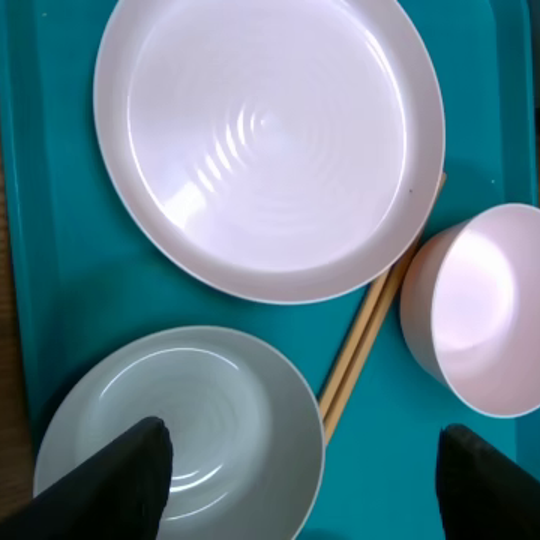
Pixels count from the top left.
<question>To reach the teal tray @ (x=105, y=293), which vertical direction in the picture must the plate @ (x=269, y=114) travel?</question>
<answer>Down</answer>
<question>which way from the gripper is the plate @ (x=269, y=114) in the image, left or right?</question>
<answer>Left</answer>
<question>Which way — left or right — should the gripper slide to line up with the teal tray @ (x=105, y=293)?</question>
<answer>Left</answer>
